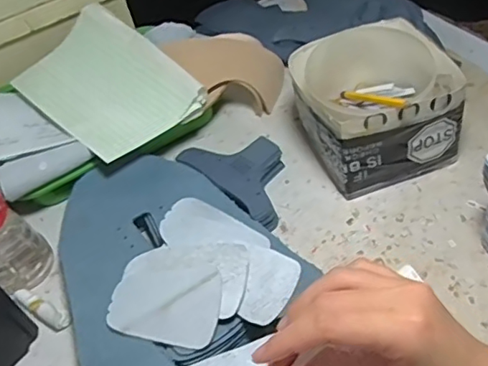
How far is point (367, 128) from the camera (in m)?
0.509
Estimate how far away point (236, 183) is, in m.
0.542
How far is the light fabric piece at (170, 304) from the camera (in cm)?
44.2
